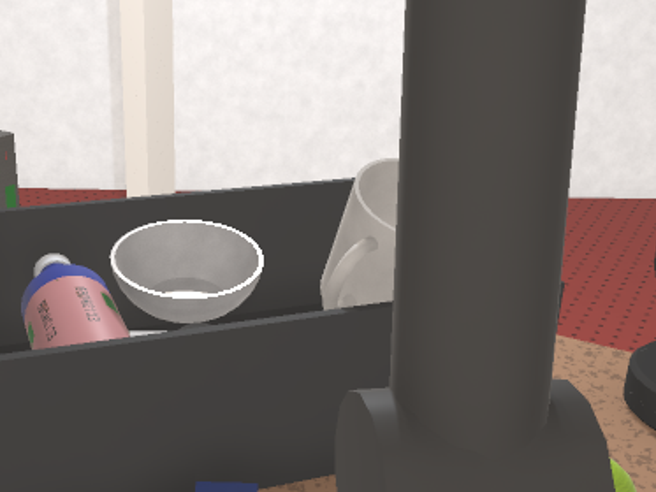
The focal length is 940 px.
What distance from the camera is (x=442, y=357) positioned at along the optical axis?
16.07 inches

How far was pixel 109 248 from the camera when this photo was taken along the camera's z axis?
773 millimetres

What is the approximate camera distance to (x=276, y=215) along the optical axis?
827 mm

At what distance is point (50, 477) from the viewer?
538 millimetres

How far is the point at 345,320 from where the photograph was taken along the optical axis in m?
0.585

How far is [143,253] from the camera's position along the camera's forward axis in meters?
0.707

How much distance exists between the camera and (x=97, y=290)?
2.138 feet
